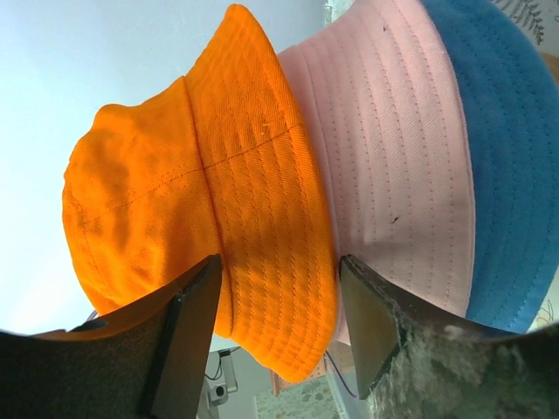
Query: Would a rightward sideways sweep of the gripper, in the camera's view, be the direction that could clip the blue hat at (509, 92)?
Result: yes
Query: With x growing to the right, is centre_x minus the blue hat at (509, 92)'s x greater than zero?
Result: no
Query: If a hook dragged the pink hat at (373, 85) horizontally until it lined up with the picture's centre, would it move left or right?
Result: left
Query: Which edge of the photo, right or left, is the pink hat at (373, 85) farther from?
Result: left
